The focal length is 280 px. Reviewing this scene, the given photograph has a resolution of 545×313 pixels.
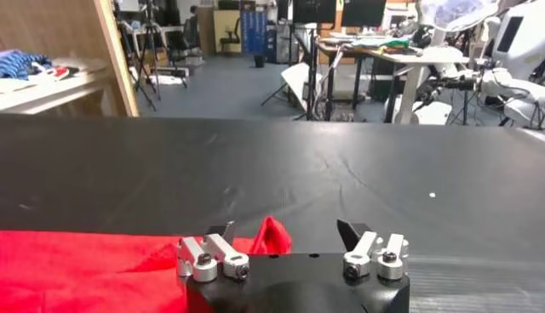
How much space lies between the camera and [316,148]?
441 mm

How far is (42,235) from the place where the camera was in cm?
26.2

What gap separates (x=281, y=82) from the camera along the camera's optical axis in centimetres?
427.6

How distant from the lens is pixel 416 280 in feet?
0.740

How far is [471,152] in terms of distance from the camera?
422 mm

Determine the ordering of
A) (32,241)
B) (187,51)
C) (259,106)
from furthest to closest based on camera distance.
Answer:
(187,51) > (259,106) > (32,241)

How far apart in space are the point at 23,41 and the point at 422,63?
1.807 meters

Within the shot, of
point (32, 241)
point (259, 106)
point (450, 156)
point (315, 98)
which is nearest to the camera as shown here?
point (32, 241)

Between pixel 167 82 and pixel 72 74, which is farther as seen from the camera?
pixel 167 82

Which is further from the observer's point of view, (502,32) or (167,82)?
(167,82)

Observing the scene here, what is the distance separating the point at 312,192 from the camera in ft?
1.100

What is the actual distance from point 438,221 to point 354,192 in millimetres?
92

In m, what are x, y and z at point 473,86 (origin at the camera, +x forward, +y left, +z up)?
(1.230, -0.886, 0.333)

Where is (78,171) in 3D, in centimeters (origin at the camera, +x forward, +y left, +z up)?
(38.1, 26.8, -1.4)

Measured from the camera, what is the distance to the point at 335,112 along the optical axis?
2962mm

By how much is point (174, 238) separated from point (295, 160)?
20.5cm

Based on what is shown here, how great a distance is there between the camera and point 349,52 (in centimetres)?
194.8

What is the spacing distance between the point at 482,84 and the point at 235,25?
272.89 inches

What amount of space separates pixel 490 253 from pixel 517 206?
104 mm

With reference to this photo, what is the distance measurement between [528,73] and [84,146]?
191.3cm

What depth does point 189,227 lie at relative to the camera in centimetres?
28.2

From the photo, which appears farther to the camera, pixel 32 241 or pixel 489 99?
pixel 489 99

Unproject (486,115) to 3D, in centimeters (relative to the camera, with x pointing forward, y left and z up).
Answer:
(295.5, -226.5, 49.2)
